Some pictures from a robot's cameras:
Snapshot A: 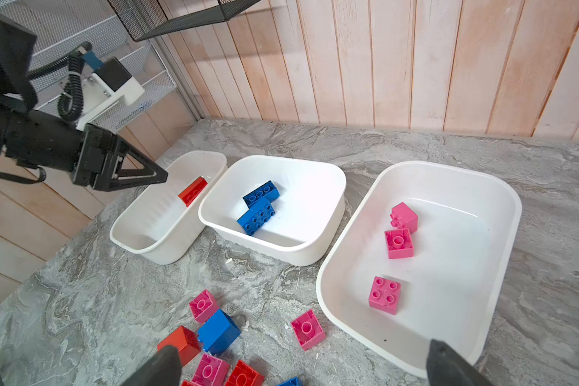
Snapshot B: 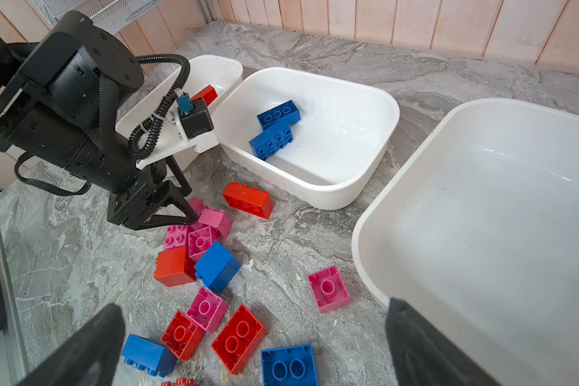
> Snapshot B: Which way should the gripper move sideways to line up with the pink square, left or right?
Left
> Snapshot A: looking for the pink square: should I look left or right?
Right
